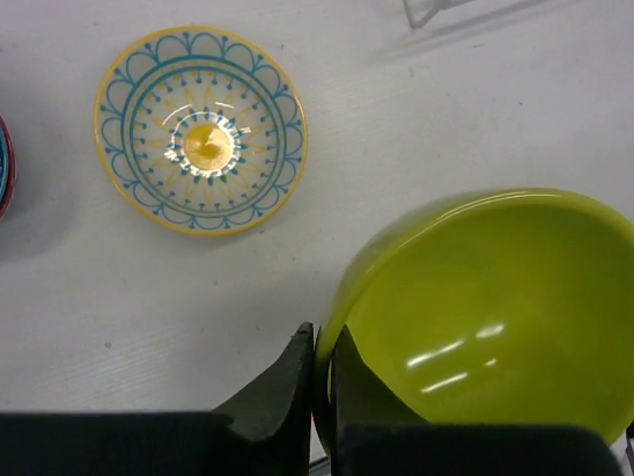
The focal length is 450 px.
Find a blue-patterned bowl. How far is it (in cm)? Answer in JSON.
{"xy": [201, 133], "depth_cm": 30.8}
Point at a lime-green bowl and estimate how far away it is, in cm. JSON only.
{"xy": [505, 306], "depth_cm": 17.5}
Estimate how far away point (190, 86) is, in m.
0.292
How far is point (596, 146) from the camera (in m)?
0.409
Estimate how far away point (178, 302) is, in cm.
32.7
